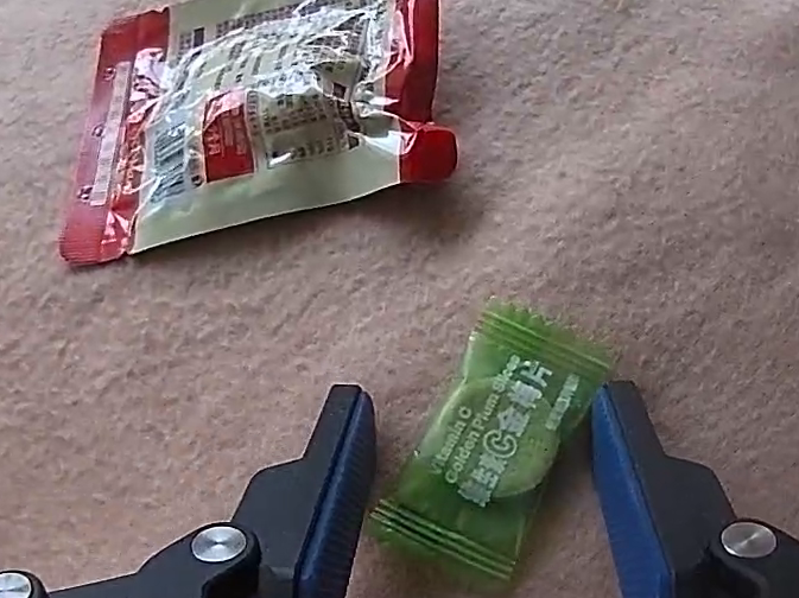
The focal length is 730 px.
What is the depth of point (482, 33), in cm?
17.6
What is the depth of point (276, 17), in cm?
18.0
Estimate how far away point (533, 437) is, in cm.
11.6
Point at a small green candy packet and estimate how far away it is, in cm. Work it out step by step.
Location: (460, 507)
Endpoints: (432, 414), (549, 470)
Span in pixels = √((549 - 432)² + (470 - 414)²) = 130 px
Actual span ≈ 2.2 cm
Depth = focal length · actual span / span in pixels = 730 · 2.2 / 130 = 12.4 cm
